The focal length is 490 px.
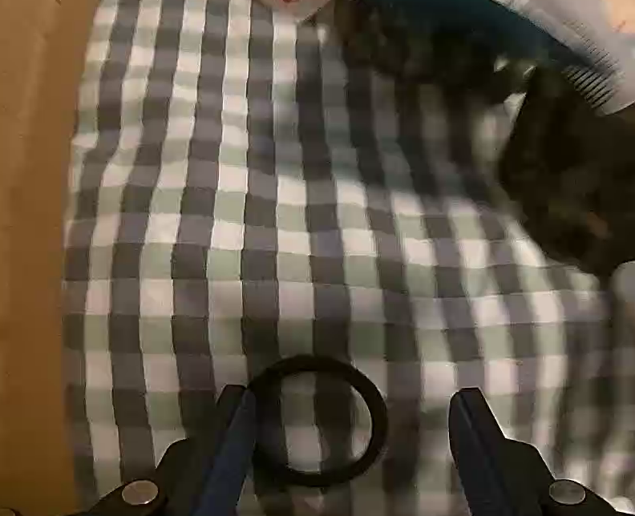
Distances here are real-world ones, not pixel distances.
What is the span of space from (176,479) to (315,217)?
0.086 metres

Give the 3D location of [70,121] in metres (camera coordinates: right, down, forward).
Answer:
(-0.079, -0.044, 0.140)

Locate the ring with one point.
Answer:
(317, 421)

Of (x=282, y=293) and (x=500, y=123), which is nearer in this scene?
(x=282, y=293)

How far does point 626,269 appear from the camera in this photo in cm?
13.0

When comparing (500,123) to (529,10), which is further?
(500,123)

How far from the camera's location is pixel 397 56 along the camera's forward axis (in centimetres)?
18.0

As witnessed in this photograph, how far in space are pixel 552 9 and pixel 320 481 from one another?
0.167 meters

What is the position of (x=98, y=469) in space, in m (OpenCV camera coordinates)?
(-0.060, 0.056, 0.115)

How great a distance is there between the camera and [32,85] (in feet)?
0.329

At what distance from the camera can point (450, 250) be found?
0.146m

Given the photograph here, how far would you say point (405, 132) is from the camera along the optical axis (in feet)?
0.578

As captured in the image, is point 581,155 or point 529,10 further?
point 581,155

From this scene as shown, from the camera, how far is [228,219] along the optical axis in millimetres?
138

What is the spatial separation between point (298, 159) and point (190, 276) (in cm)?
5.6

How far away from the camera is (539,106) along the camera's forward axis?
145mm

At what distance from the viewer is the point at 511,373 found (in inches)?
5.06

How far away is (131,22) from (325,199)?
0.110m
